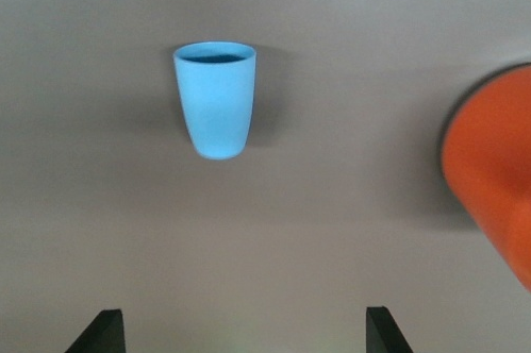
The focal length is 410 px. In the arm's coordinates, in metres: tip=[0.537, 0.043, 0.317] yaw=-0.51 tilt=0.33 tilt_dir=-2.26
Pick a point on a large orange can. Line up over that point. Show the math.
Large orange can: pixel (527, 149)
Where the gripper would land: (277, 94)
Gap right in the image ≈ 0.205 m
Gap up in the image ≈ -0.009 m
Image right, in the arm's axes = (cos(yaw), sin(yaw)) = (cos(-0.51), sin(-0.51)) = (0.873, -0.488)
Image up, in the arm's axes = (-sin(yaw), cos(yaw)) = (0.488, 0.873)
Move = gap right × image right + gap up × image up = 0.205 × (0.873, -0.488) + (-0.009) × (0.488, 0.873) = (0.175, -0.108) m
Target = tip + move = (0.537, 0.043) + (0.175, -0.108) = (0.712, -0.065) m
Length of the move = √(0.175² + (-0.108)²) = 0.206 m
Lined up before the move (within 0.02 m)? 0.206 ≥ 0.02, so no
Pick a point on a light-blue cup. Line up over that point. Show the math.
Light-blue cup: pixel (214, 71)
Where the gripper would land: (277, 94)
Gap right in the image ≈ -0.053 m
Gap up in the image ≈ 0.040 m
Image right, in the arm's axes = (cos(yaw), sin(yaw)) = (cos(-0.51), sin(-0.51)) = (0.873, -0.488)
Image up, in the arm's axes = (-sin(yaw), cos(yaw)) = (0.488, 0.873)
Move = gap right × image right + gap up × image up = -0.053 × (0.873, -0.488) + 0.040 × (0.488, 0.873) = (-0.027, 0.061) m
Target = tip + move = (0.537, 0.043) + (-0.027, 0.061) = (0.510, 0.104) m
Length of the move = √((-0.027)² + 0.061²) = 0.067 m
Lined up before the move (within 0.02 m)? 0.067 ≥ 0.02, so no
